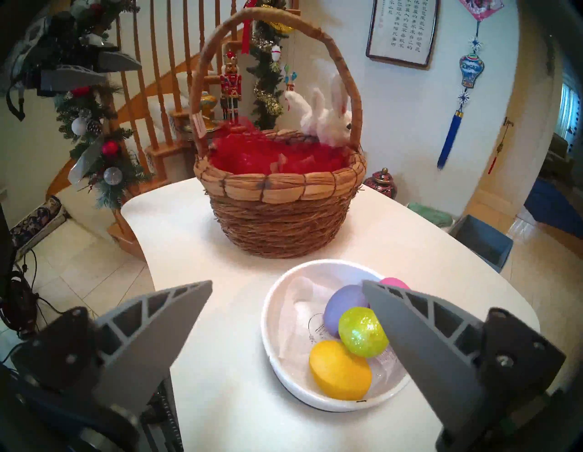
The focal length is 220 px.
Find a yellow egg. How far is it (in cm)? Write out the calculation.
Location: (343, 374)
Endpoints: (310, 353), (367, 391)
Apparent size = √((367 − 310)² + (391 − 353)²) = 69 px
True size ≈ 5.0 cm
Depth = focal length × true size ÷ apparent size = 220 × 5.0 ÷ 69 = 15.9 cm
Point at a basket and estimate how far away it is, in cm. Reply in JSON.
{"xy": [274, 215], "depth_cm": 25.3}
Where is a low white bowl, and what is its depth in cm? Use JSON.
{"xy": [335, 273], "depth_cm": 23.9}
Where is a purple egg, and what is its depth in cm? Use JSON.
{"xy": [349, 297], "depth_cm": 19.8}
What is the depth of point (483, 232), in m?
1.197
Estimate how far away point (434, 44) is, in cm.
94.6
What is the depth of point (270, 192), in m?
0.225
